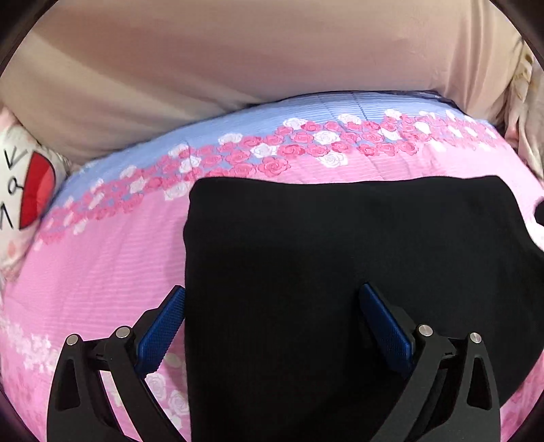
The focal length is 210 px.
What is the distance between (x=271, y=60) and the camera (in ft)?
0.752

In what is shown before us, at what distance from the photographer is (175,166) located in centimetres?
26.8

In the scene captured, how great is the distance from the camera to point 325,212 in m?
0.141

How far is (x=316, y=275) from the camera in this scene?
120 mm

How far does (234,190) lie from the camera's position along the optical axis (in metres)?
0.159

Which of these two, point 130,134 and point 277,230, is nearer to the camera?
point 277,230

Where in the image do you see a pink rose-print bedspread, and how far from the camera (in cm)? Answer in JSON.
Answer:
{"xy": [102, 258], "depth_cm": 18.1}

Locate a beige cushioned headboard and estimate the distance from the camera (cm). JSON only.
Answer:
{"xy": [272, 68], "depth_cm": 24.5}

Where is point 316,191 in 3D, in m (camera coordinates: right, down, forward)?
(0.032, -0.027, 0.151)

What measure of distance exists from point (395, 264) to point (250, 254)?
0.305ft

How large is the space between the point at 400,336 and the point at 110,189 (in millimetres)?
399

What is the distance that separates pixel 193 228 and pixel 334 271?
99 millimetres

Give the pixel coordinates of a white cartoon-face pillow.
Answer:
(24,190)

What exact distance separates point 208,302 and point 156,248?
0.103 m

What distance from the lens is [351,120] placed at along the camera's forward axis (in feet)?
0.946

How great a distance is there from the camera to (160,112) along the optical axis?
0.962ft

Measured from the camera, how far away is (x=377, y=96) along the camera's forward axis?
32.4cm

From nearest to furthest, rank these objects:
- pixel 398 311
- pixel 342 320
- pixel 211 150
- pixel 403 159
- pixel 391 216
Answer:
pixel 398 311 → pixel 342 320 → pixel 391 216 → pixel 403 159 → pixel 211 150

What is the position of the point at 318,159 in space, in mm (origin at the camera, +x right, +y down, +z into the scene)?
(53, -81, 234)

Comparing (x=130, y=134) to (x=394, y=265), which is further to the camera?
(x=130, y=134)
